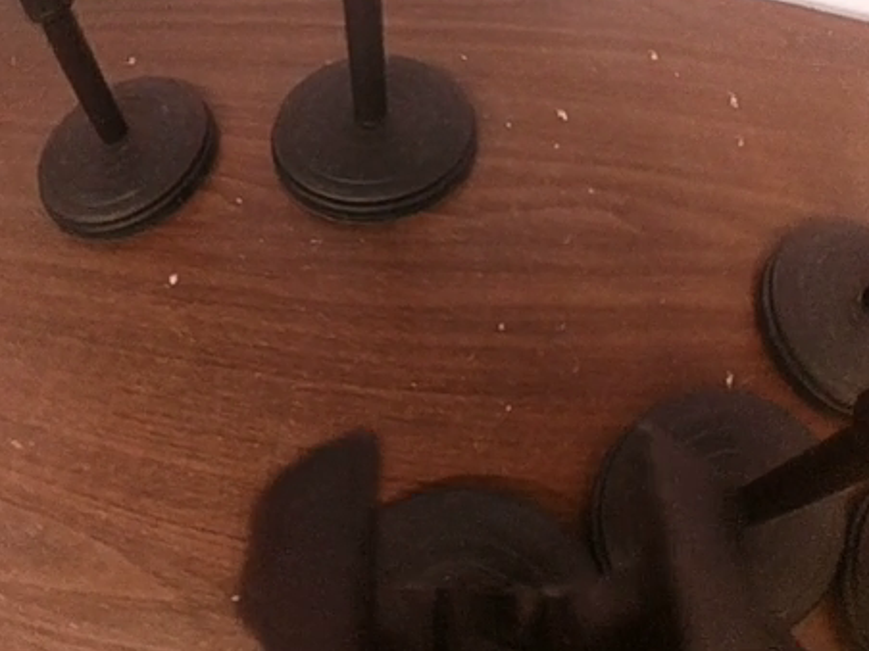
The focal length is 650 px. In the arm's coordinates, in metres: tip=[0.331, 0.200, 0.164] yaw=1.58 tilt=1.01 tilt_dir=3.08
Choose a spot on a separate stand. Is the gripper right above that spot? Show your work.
Separate stand: at (375, 133)
Spot straight below the gripper: (499, 616)
Offset right in the picture ≈ -0.065 m
Offset up in the picture ≈ 0.220 m
Picture right, in the arm's axes = (cos(yaw), sin(yaw)) = (cos(1.58), sin(1.58)) = (-0.009, 1.000)
Picture up, in the arm's axes = (-sin(yaw), cos(yaw)) = (-1.000, -0.009)
Move = offset right × picture right + offset up × picture up = -0.065 × (-0.009, 1.000) + 0.220 × (-1.000, -0.009) = (-0.219, -0.067) m
Target = tip + move = (0.331, 0.200) + (-0.219, -0.067) = (0.112, 0.133) m
Distance to move = √((-0.219)² + (-0.067)²) = 0.229 m
Lined up (within 0.02 m)? 0.229 ≥ 0.02, so no
